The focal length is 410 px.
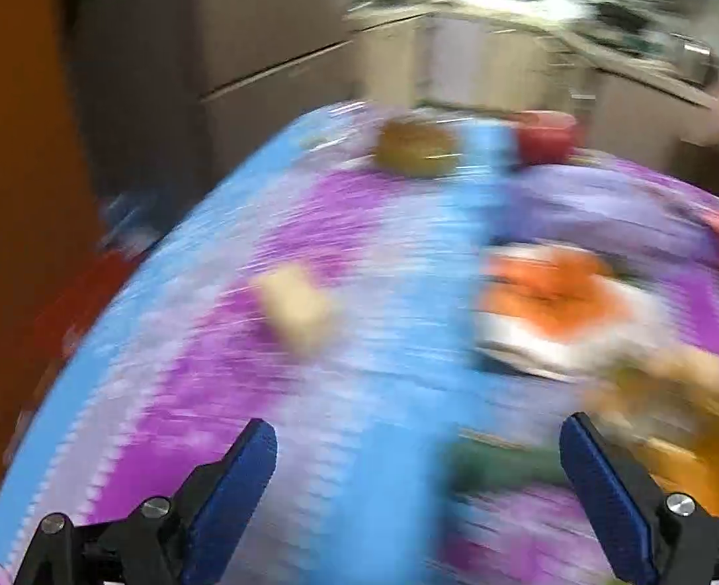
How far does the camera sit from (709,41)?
0.912m

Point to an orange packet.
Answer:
[707,464]

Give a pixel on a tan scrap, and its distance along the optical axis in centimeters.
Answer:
(297, 306), 21.3 centimeters

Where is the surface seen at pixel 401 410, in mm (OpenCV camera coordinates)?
(21, 59, 197)

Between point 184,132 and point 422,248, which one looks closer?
point 422,248

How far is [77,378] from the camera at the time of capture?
0.702 ft

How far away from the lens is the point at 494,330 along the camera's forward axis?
194 millimetres

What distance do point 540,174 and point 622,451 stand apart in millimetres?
256

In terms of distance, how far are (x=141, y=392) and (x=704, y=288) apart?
436 millimetres

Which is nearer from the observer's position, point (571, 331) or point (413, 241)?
point (571, 331)

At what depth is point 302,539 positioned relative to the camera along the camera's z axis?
15.1 centimetres

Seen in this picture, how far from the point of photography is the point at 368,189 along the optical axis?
354 mm

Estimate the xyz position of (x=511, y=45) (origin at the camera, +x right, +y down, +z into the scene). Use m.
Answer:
(0.926, -1.654, 2.178)

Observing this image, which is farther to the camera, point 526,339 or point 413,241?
point 413,241

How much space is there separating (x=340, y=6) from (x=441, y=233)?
0.825 metres

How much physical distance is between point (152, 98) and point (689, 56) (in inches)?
67.82

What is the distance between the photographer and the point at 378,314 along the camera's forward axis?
246mm

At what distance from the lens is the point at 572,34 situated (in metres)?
1.554

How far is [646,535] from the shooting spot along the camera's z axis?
52 mm
